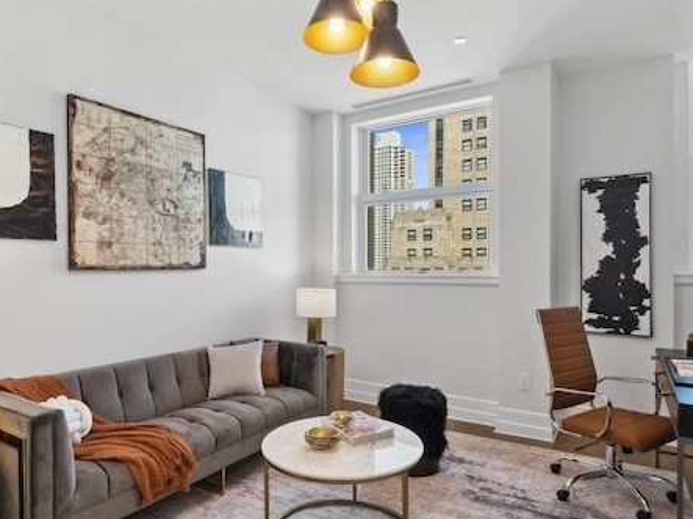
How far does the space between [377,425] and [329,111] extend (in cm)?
338

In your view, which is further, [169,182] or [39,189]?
[169,182]

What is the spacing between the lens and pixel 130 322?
10.0 ft

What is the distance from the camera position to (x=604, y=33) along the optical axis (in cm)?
332

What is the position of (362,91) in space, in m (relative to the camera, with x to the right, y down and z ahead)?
(0.13, -1.49, 4.31)

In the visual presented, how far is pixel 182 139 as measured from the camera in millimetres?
3406

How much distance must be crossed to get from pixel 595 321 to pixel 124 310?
3.50 m

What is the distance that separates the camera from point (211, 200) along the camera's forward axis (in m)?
3.68

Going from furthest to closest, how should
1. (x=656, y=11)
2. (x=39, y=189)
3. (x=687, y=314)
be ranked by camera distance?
(x=687, y=314)
(x=656, y=11)
(x=39, y=189)

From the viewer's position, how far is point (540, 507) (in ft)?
8.54

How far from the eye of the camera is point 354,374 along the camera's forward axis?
4.79 metres

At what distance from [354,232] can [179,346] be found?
7.18 feet

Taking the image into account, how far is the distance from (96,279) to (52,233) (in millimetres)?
375

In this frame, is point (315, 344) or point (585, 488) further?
point (315, 344)

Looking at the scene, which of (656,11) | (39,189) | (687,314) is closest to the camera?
(39,189)

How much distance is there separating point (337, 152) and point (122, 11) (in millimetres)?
2366

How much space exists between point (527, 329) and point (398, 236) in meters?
1.54

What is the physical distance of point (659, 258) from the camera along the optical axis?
3.65 m

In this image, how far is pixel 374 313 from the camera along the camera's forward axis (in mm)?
4684

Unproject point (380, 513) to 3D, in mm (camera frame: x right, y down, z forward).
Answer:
(179, 1350, 2524)

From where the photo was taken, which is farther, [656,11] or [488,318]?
[488,318]

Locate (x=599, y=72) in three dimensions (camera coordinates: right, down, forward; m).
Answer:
(2.00, -1.48, 3.92)

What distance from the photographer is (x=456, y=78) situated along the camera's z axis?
4.09 m
